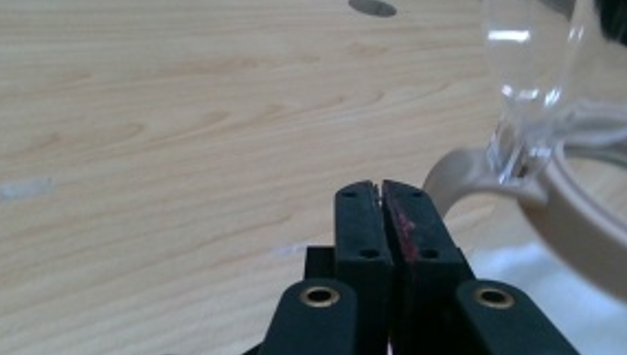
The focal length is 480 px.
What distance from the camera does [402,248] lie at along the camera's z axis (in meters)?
0.083

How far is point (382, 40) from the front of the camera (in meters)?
0.420

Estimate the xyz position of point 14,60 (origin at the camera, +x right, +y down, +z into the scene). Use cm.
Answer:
(-18.4, -7.2, 30.2)

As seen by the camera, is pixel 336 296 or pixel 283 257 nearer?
pixel 336 296

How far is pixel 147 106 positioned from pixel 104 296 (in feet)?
0.445

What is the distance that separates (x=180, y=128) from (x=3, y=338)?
141 millimetres

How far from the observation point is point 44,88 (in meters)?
0.285

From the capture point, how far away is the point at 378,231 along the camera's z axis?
89mm

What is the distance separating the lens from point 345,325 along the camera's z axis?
0.213 ft

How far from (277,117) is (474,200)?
12.9cm

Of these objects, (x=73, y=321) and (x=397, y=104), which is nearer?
(x=73, y=321)

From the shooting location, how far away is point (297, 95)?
1.066 feet

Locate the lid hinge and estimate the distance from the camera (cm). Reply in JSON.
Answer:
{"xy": [463, 165], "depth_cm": 13.5}

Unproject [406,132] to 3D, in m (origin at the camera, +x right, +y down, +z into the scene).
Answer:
(0.061, -0.029, 0.309)

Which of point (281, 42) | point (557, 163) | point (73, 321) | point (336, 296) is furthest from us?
point (281, 42)

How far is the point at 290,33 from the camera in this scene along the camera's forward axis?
1.308 feet

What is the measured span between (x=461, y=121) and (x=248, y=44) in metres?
0.170

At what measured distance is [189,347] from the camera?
0.175 m
